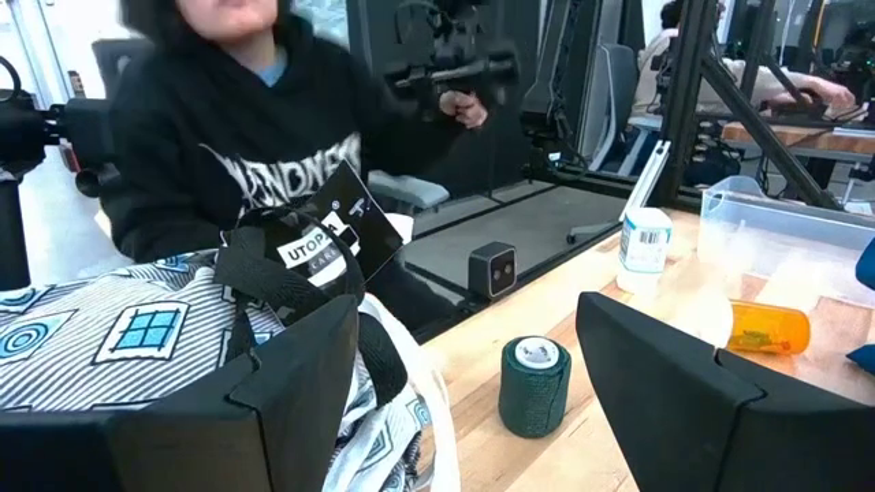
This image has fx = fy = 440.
> Slicing the image top to bottom at a point between the black hoodie at <233, 144> and the green tape roll at <536, 360>, would the green tape roll at <536, 360> be in the right or left half?
right
> Would sliding the green tape roll at <536, 360> rightward in the image start closing the horizontal gap to the black hoodie at <233, 144>?
no
> Comparing closeness to the camera, which of these claims is a mistake: the black hoodie at <233, 144> is nearer or the green tape roll at <536, 360> is nearer?
the black hoodie is nearer
> Scanning the photo from top to bottom, which of the black hoodie at <233, 144> or the green tape roll at <536, 360> would you reach first?
the black hoodie
> Suppose two copies of the garment at <708, 103> slid sideways at the same speed in opposite directions. Which way, right or left, is the one that exits the photo first going?
right
